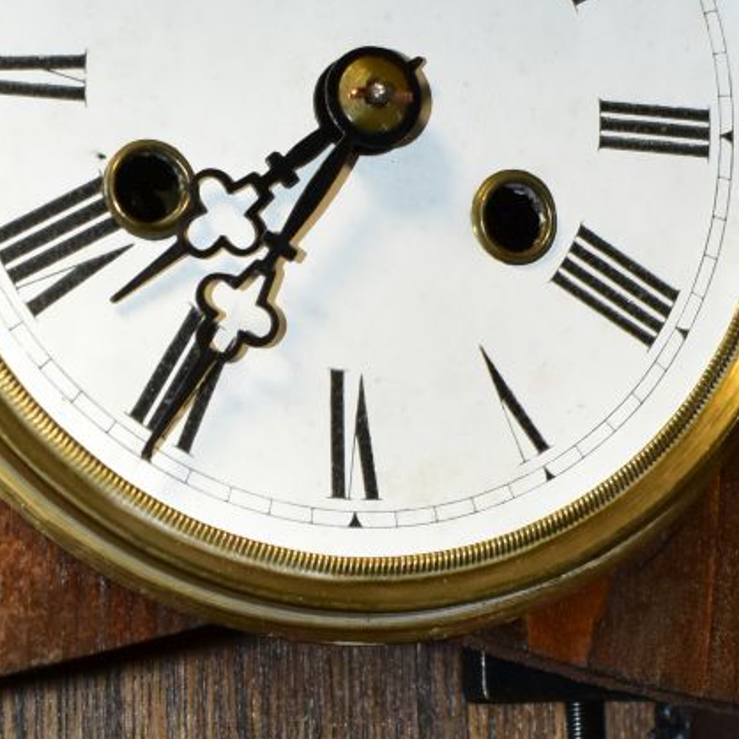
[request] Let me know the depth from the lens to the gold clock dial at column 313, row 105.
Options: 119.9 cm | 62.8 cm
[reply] 62.8 cm
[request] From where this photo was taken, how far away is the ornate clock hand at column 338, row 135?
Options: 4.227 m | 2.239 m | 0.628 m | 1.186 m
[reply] 0.628 m
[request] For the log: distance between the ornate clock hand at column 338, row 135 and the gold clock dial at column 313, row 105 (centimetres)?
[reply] 0.5 cm
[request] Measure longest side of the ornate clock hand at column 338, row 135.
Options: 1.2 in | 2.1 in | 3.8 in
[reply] 2.1 in
